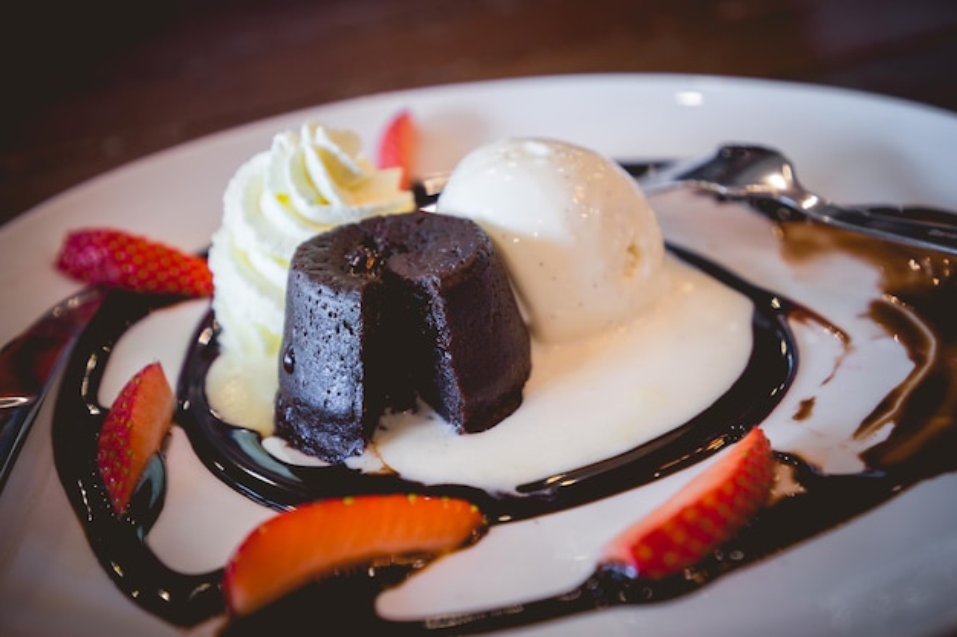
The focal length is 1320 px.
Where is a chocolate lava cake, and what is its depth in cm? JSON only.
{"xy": [396, 332], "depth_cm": 25.1}
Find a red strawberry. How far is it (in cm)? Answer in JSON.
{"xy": [343, 541], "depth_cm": 21.7}
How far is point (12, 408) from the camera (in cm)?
25.7
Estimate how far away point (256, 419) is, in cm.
25.7
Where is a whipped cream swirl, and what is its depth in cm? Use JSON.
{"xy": [286, 220], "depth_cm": 27.4}
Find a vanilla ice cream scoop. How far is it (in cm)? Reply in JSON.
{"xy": [561, 231], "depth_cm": 26.3}
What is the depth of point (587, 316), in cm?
27.0
